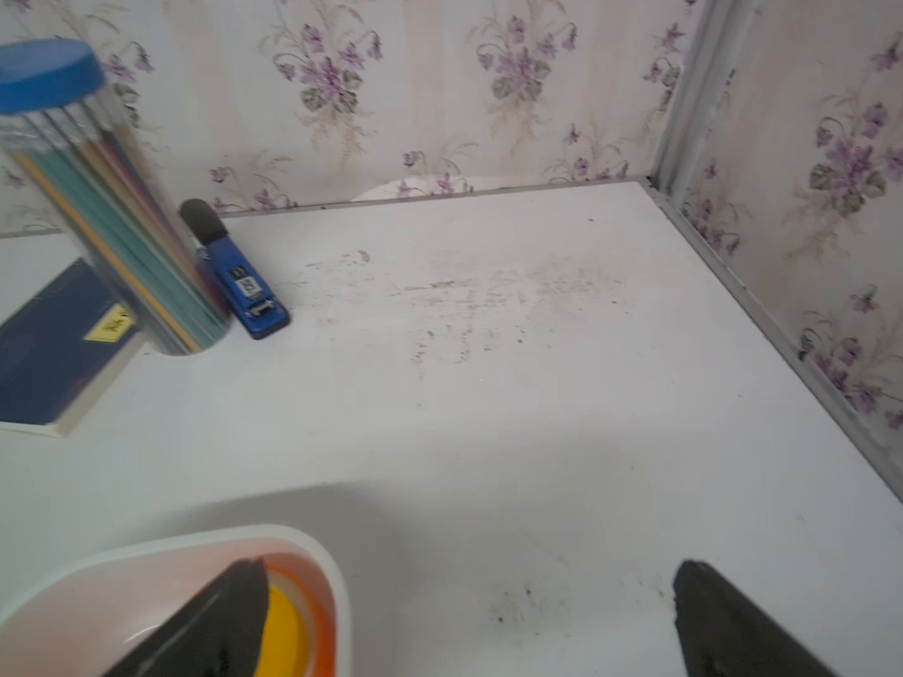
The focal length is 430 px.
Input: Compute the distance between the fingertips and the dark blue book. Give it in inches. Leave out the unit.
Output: 16.5
